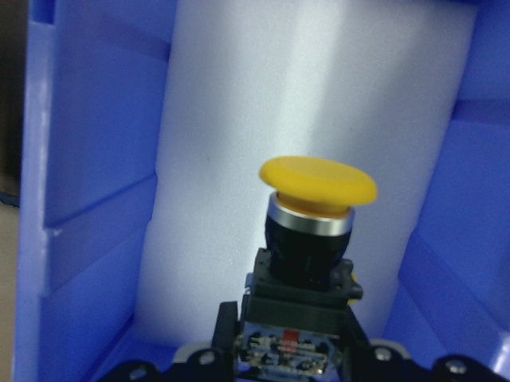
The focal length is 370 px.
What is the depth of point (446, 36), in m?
0.217
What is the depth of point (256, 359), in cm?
13.7
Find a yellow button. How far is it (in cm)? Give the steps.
Pixel: (314, 186)
Opposite edges: (263, 180), (376, 195)
Apparent size = √((376 − 263)² + (195 − 180)²) = 114 px
Actual size ≈ 4.2 cm
Distance = focal length × actual size ÷ apparent size = 370 × 4.2 ÷ 114 = 13.6 cm
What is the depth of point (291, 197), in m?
0.133
